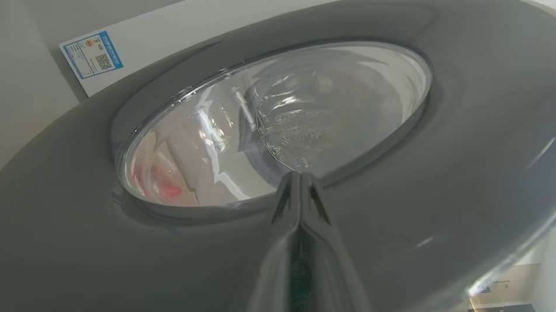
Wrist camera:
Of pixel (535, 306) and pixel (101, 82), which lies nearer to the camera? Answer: pixel (101, 82)
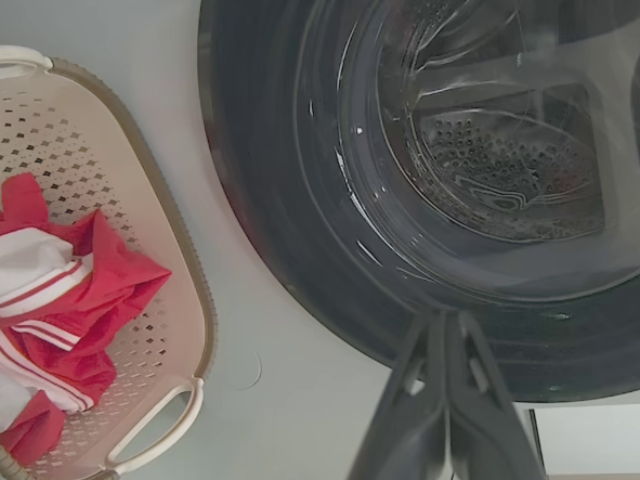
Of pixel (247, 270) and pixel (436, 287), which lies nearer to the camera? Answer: pixel (436, 287)
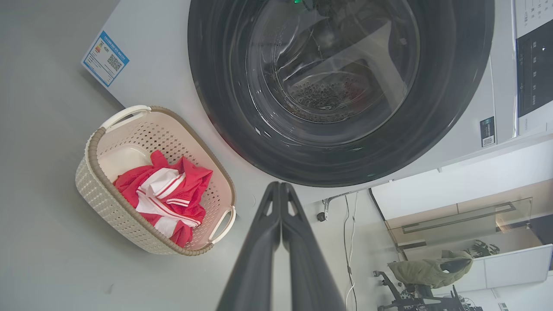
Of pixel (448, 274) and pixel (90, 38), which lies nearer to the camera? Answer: pixel (90, 38)
